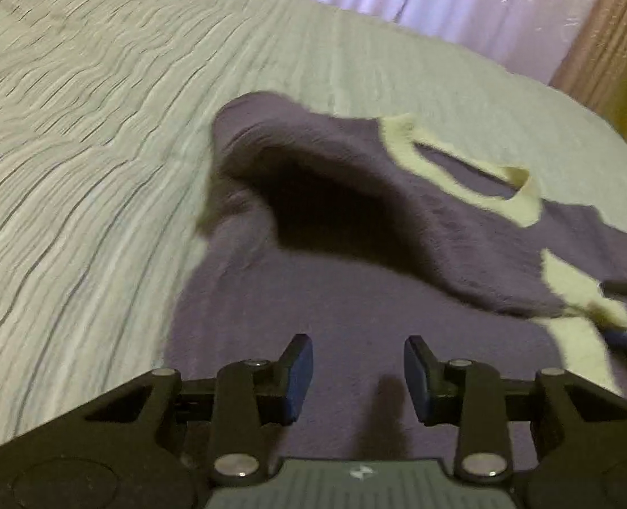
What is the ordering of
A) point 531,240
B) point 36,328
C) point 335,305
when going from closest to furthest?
point 36,328, point 335,305, point 531,240

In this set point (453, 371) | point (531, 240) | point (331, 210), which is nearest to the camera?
point (453, 371)

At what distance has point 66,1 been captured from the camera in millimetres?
482

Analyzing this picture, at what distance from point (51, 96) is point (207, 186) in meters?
0.196

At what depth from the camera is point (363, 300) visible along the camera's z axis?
21.3 centimetres

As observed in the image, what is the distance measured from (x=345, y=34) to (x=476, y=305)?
678 mm

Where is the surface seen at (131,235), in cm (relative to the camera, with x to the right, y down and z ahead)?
(-9.5, -0.9, 20.5)

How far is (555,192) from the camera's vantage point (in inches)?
18.49

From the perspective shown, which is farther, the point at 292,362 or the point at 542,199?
the point at 542,199

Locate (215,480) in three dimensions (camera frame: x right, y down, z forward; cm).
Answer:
(-1.6, 3.6, 6.0)

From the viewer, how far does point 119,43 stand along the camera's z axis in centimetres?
42.0

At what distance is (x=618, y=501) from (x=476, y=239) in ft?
0.823

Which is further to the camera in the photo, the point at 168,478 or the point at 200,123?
the point at 200,123

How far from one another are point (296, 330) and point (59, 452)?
130 millimetres

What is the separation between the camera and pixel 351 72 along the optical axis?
1.838 ft

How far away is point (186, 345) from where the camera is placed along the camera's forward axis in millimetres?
157

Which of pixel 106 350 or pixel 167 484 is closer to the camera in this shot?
pixel 167 484

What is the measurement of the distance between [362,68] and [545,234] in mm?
384

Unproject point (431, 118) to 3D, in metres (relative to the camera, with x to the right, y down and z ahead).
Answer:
(0.151, -0.178, 0.514)

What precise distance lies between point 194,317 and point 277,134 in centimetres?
10.2

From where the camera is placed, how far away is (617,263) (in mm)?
352

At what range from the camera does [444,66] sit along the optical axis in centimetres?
79.3

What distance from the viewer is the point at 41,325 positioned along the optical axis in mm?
150
